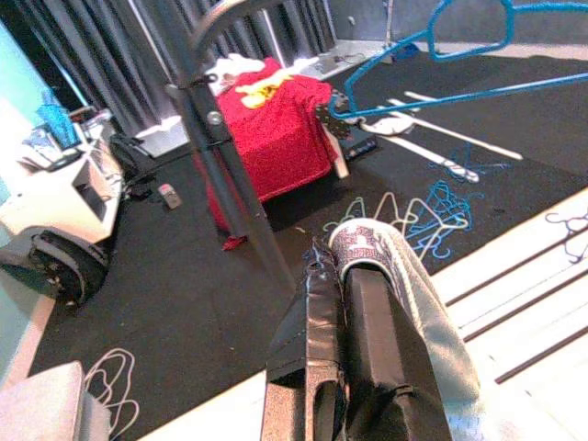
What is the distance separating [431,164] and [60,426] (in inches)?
59.51

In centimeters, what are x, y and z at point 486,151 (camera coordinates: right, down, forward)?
(78.8, -29.1, 157.6)

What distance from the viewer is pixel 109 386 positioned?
121.3 cm

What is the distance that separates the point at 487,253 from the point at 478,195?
1.001 feet

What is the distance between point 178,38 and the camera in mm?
274

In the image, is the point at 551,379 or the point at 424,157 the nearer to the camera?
the point at 551,379

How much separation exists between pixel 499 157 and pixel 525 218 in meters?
0.399

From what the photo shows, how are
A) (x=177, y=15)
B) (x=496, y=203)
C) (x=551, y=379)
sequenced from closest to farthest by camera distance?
(x=177, y=15), (x=551, y=379), (x=496, y=203)

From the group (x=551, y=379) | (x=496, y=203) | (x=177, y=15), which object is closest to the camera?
(x=177, y=15)

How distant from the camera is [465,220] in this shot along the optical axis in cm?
128.2

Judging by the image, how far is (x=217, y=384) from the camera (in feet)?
3.566

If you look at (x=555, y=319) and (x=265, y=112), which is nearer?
(x=555, y=319)

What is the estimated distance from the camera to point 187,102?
0.295 meters

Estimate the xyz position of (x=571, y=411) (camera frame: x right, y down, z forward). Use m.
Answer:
(0.542, 0.379, 0.753)

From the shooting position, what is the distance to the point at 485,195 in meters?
1.354

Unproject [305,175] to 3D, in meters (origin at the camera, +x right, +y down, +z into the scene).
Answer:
(0.028, -0.179, 1.489)

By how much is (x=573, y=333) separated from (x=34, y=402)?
1215 millimetres

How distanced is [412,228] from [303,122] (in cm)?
57.2

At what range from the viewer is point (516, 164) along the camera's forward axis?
1440 millimetres

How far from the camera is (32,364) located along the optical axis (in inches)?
56.25

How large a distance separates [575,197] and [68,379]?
1.525 meters

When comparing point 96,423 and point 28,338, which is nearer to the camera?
point 96,423

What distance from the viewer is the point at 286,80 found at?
61.62 inches
